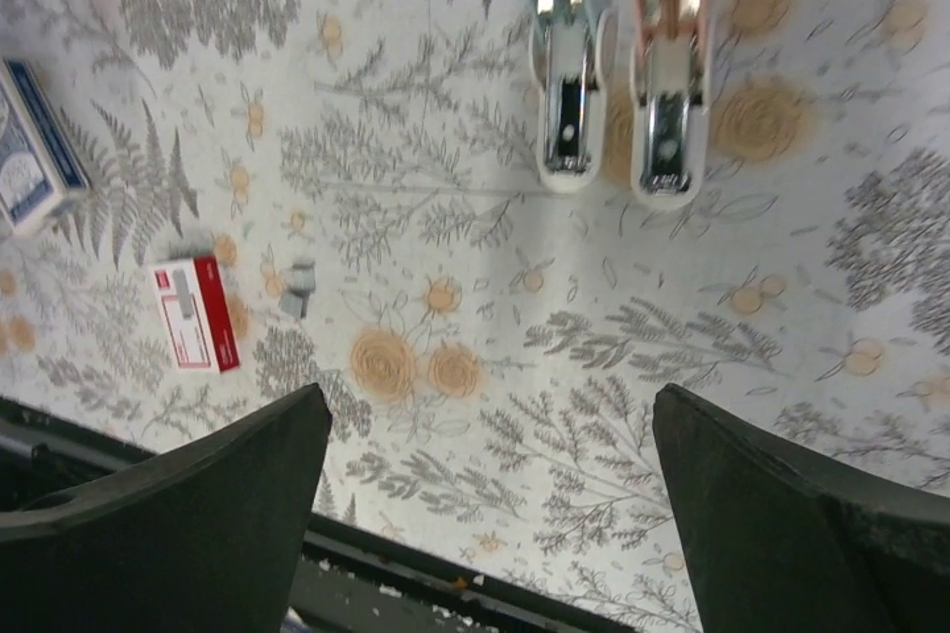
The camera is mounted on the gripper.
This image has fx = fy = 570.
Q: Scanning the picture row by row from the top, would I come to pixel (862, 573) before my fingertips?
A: No.
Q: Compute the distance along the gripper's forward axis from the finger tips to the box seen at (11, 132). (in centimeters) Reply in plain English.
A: The approach depth from the fingertips to the box seen at (11, 132) is about 22.4 cm.
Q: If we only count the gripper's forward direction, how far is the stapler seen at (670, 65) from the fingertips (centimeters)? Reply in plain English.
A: The axial distance from the jaws to the stapler seen at (670, 65) is 11.2 cm.
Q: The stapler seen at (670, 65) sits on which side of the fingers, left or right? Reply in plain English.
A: With the gripper as reference, the stapler seen at (670, 65) sits to the right.
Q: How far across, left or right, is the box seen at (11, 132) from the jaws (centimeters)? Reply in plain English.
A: The lateral offset of the box seen at (11, 132) from the gripper fingertips is 28.9 cm to the left.
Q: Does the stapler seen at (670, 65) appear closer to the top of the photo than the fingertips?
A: Yes.
